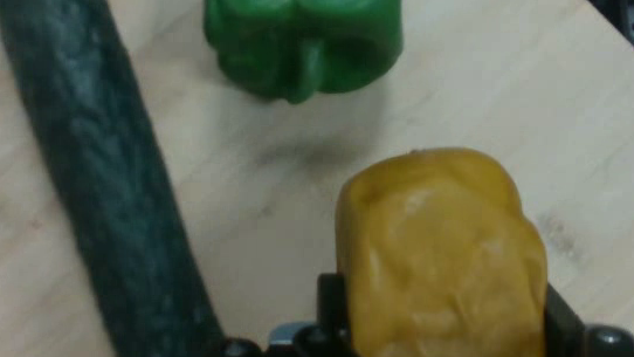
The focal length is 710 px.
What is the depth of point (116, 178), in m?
0.234
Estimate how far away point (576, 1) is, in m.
0.275
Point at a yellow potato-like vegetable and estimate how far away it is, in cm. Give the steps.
Pixel: (442, 261)
Endpoints: (348, 285), (546, 282)
Apparent size = √((546 − 348)² + (285 − 282)²) = 198 px
Actual size ≈ 4.3 cm
Distance = focal length × actual size / apparent size = 710 × 4.3 / 198 = 15.4 cm
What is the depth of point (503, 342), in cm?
14.8
